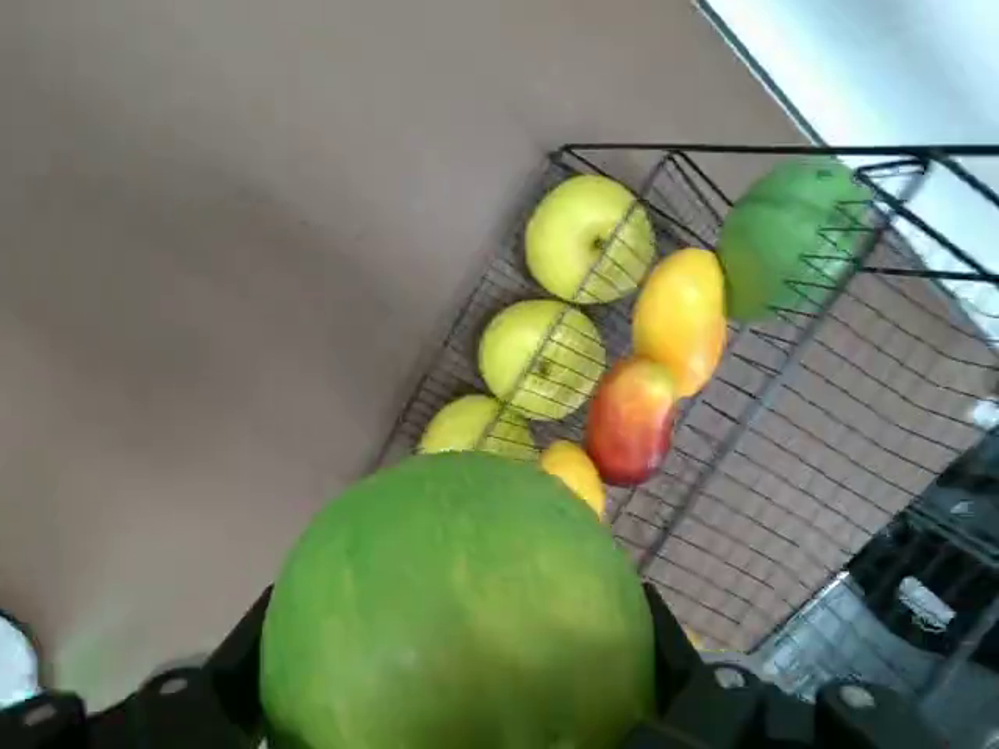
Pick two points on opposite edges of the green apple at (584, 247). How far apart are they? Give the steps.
True size ≈ 10.5 cm
Edges: (544, 288), (634, 197)
Size in pixels = √((634 − 544)² + (288 − 197)²) = 128 px
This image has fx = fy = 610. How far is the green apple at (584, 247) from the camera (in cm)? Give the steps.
Depth = focal length × true size ÷ size in pixels = 610 × 10.5 ÷ 128 = 50.0 cm
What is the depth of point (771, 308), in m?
0.384
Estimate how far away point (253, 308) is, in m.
0.586
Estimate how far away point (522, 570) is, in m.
0.105
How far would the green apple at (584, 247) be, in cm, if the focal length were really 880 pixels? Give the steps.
Depth = focal length × true size ÷ size in pixels = 880 × 10.5 ÷ 128 = 72.2 cm
